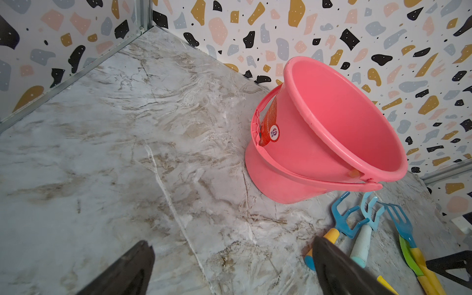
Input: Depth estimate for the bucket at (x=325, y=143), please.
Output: 17.8 cm.
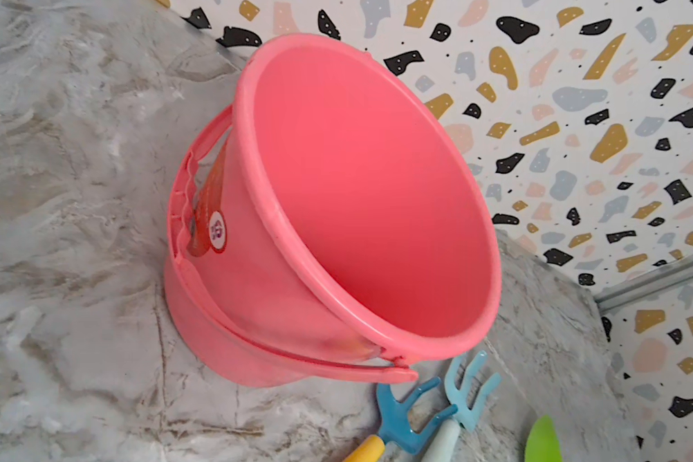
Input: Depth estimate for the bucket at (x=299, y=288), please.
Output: 23.0 cm.
